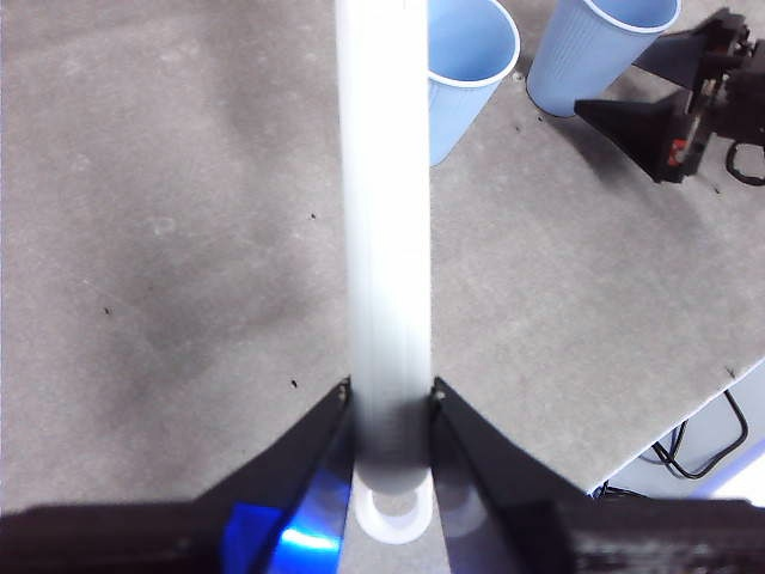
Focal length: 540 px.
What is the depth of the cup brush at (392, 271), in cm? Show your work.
Real size ≈ 1.7 cm
Edge pixels: (347, 273), (430, 271)
Apparent size = √((430 - 347)² + (273 - 271)²) = 83 px
Depth = focal length · real size / apparent size = 540 · 1.7 / 83 = 11.1 cm
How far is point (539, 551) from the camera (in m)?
0.06
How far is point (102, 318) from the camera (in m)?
0.34
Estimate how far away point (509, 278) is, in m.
0.41
